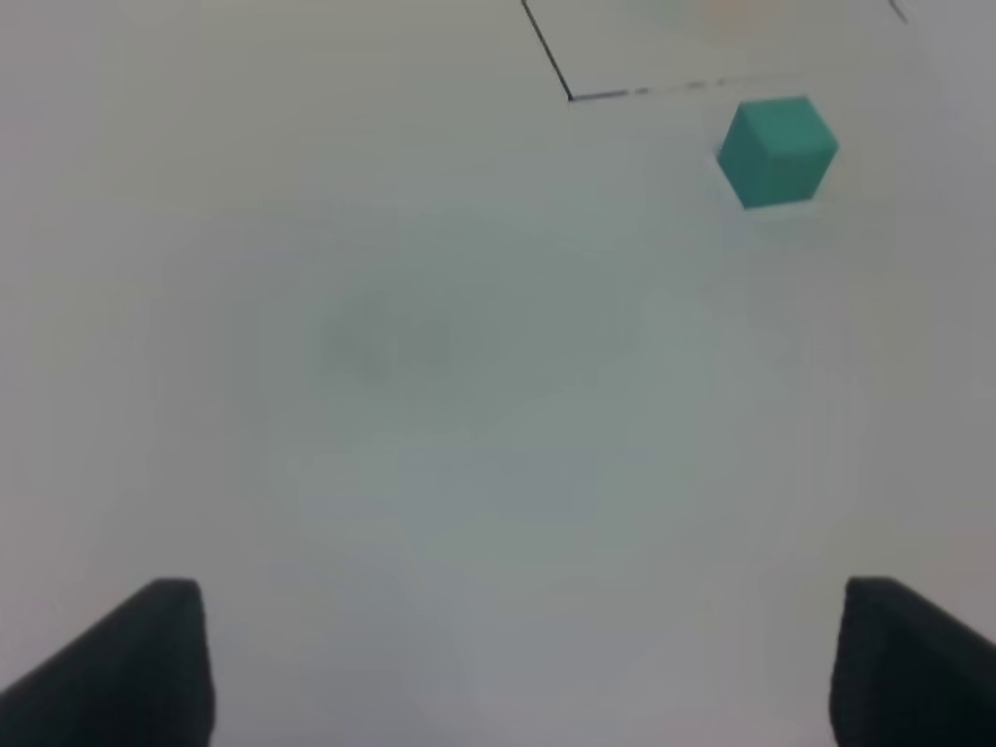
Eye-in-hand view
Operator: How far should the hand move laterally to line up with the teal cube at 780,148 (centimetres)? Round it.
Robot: Right: 14 cm.
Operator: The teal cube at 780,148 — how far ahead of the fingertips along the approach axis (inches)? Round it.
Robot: 15 in.
